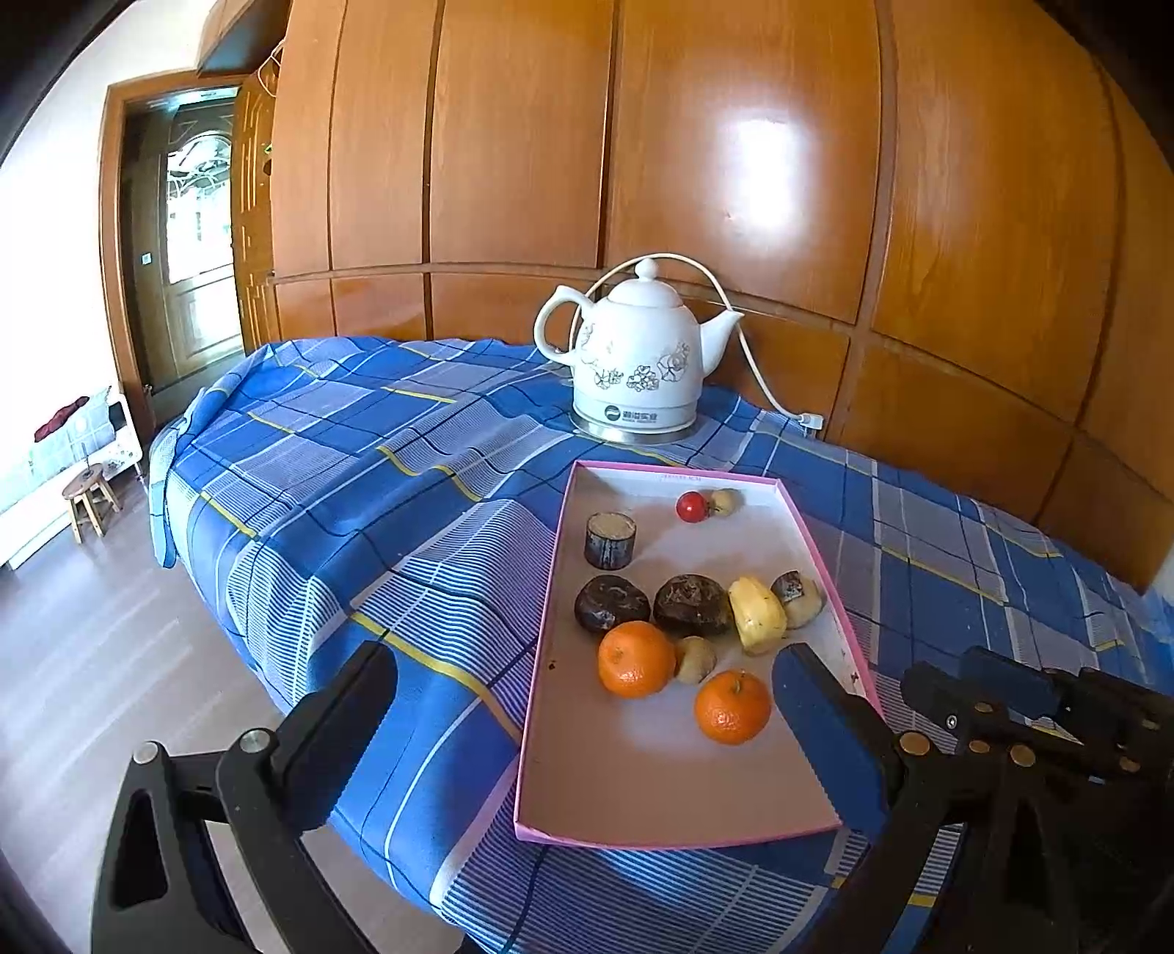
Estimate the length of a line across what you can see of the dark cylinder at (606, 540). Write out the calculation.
Actual size ~ 3.4 cm
Edge pixels: (585, 539), (634, 543)
Size in the image = sqrt((634 - 585)**2 + (543 - 539)**2) = 49 px
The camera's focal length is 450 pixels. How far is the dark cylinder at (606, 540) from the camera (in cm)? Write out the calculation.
Depth = focal length * actual size / size in the image = 450 * 3.4 / 49 = 31.2 cm
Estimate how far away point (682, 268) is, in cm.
54.7
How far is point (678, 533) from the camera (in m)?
0.353
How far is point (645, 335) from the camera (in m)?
0.428
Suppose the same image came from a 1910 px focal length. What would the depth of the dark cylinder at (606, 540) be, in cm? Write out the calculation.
Depth = focal length * actual size / size in the image = 1910 * 3.4 / 49 = 132.5 cm
